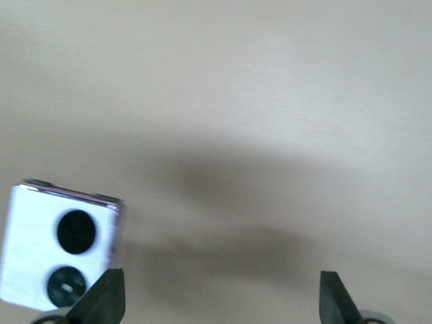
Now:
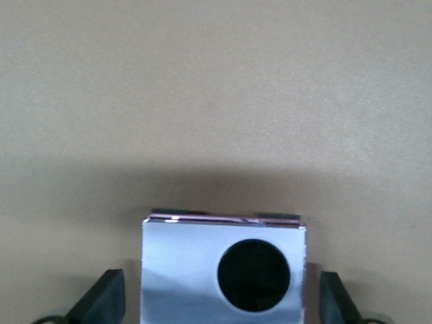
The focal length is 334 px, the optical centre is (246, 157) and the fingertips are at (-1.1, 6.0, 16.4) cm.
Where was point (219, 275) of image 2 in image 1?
[56, 229]
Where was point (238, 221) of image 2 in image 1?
[76, 196]
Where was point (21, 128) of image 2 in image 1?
out of view
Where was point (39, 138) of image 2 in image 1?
out of view
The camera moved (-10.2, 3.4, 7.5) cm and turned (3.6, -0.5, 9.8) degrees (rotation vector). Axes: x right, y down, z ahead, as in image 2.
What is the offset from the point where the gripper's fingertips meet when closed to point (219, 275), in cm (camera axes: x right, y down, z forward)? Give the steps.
In image 1: (56, 229)
Lens distortion: small
Corrected for the turn = (56, 229) rotated by (-3.6, 0.5, -9.8) degrees = (73, 283)
Disparity in x = 73 - 219 = -146 px
Pixels from centre = 73 - 246 = -173 px
Depth = (focal length * move right - pixels from centre * move ahead) / disparity = (334 * (-10.2) - (-173) * 7.5) / (-146) = (-3406.8 - (-1297.5)) / (-146) = -2109.3 / (-146) = 14.4 cm
Right of the camera = (x - centre x) * depth / focal length = (219 - 246) * 14.4 / 334 = -1.2 cm
Down from the camera = (y - centre y) * depth / focal length = (275 - 157) * 14.4 / 334 = 5.1 cm
From the fingertips = (right, down, depth) - fingertips = (-1.2, 5.1, 14.4) - (-1.1, 6.0, 16.4) = (-0.1, -0.9, -2.0) cm
Is that point where the fingertips would close? maybe
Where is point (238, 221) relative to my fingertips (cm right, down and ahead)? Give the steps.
In image 1: (76, 196)
Lens distortion: small
Corrected for the turn = (76, 196) rotated by (-3.6, 0.5, -9.8) degrees = (89, 246)
Disparity in x = 89 - 238 = -149 px
Pixels from centre = 89 - 246 = -157 px
Depth = (focal length * move right - pixels from centre * move ahead) / disparity = (334 * (-10.2) - (-157) * 7.5) / (-149) = (-3406.8 - (-1177.5)) / (-149) = -2229.3 / (-149) = 15.0 cm
Right of the camera = (x - centre x) * depth / focal length = (238 - 246) * 15.0 / 334 = -0.4 cm
Down from the camera = (y - centre y) * depth / focal length = (221 - 157) * 15.0 / 334 = 2.9 cm
From the fingertips = (right, down, depth) - fingertips = (-0.4, 2.9, 15.0) - (-1.1, 6.0, 16.4) = (0.7, -3.1, -1.4) cm
Is that point where the fingertips would close? no
